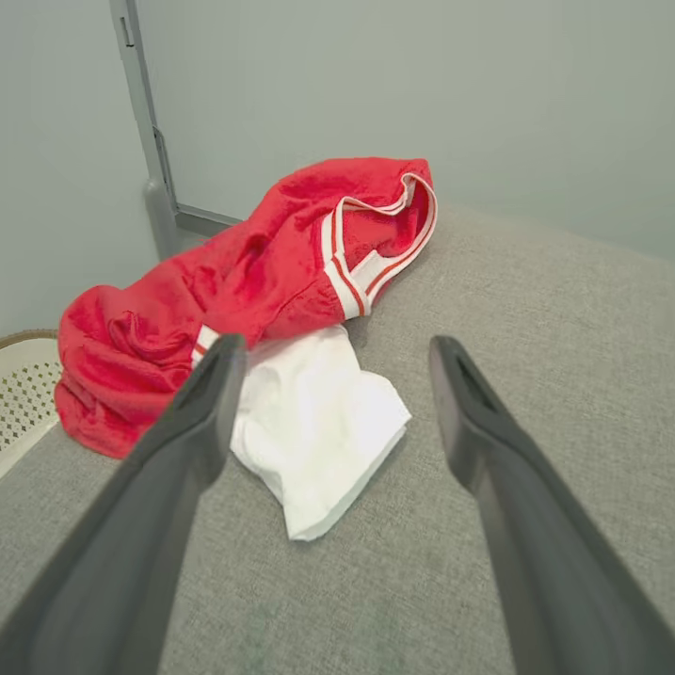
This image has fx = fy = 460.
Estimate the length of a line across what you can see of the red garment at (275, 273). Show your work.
Physical size ~ 30.0 cm
Endpoints: (55, 402), (431, 183)
Size in the image = sqrt((431 - 55)**2 + (402 - 183)**2) = 435 px
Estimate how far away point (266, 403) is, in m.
0.231
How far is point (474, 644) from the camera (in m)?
0.175
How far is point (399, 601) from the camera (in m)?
0.187
